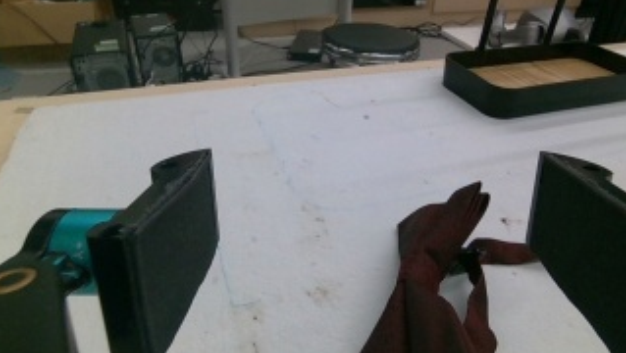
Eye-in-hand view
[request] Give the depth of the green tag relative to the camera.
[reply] not in view
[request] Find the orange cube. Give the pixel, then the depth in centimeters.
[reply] orange cube not found
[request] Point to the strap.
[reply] x=430, y=310
